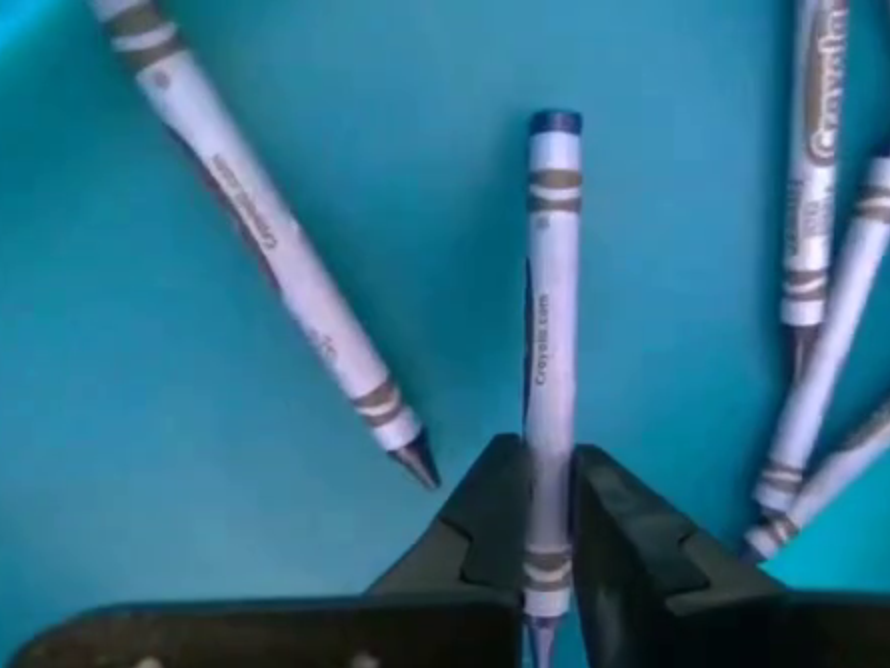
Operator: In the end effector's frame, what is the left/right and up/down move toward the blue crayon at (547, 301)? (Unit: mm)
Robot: left by 2 millimetres, up by 30 millimetres
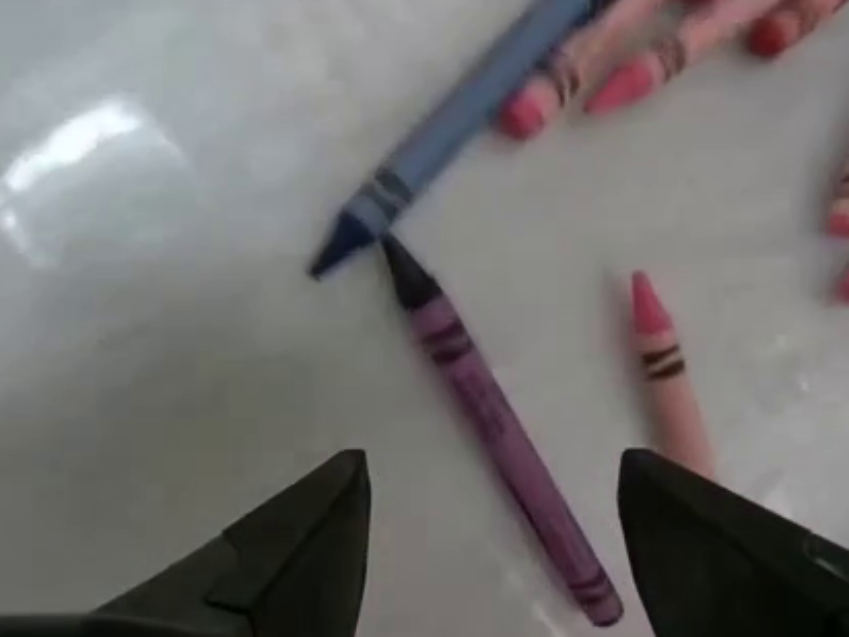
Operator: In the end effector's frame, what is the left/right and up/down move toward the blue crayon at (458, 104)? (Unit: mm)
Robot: left by 5 millimetres, up by 59 millimetres
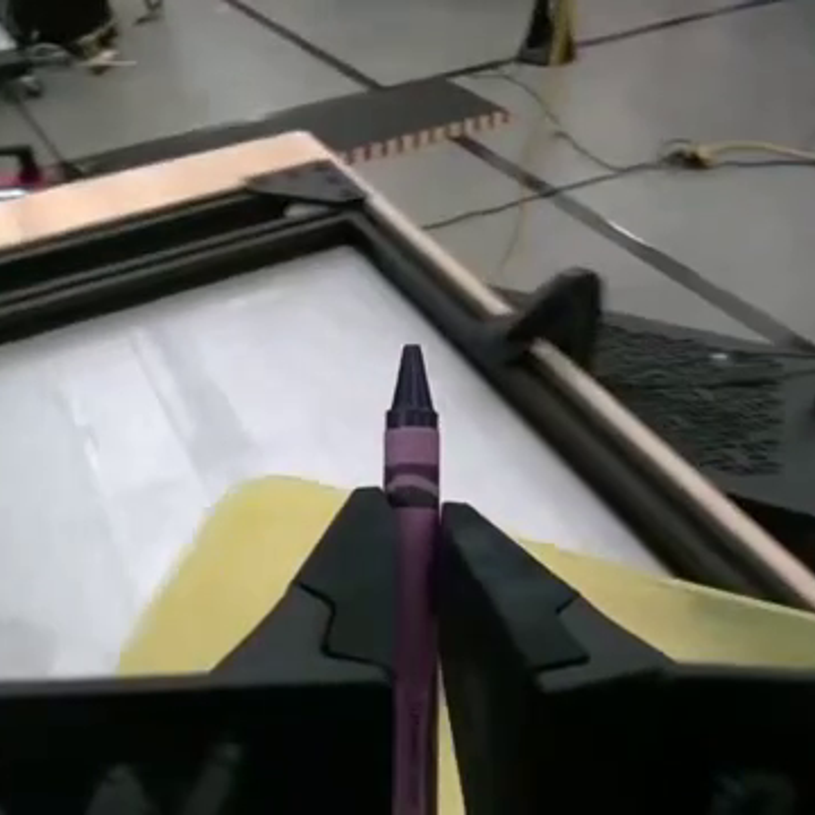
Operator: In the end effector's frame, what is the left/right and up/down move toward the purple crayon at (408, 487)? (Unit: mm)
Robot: left by 1 millimetre, up by 8 millimetres
